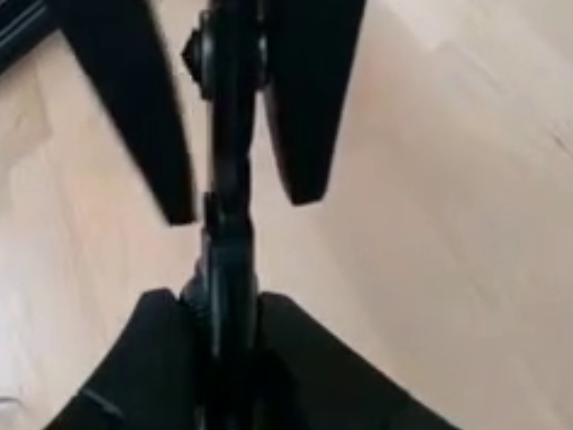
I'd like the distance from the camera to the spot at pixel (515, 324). Around 350 mm.
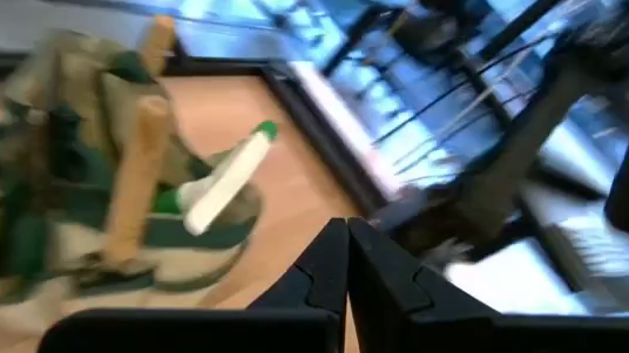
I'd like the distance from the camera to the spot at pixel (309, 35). Around 3103 mm.
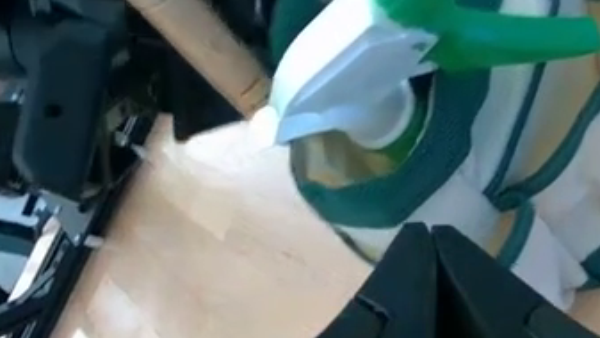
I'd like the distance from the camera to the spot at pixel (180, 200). Around 556 mm.
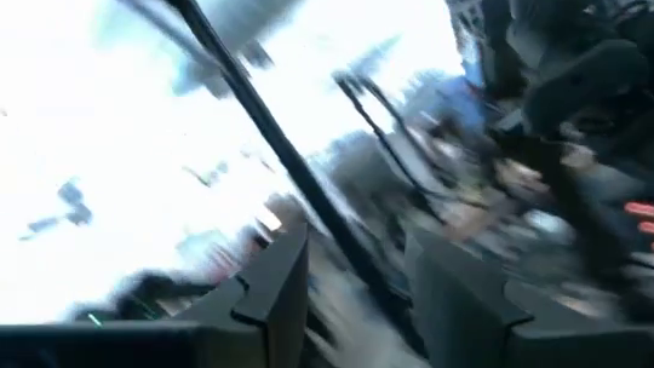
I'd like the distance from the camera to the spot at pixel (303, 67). Around 2738 mm.
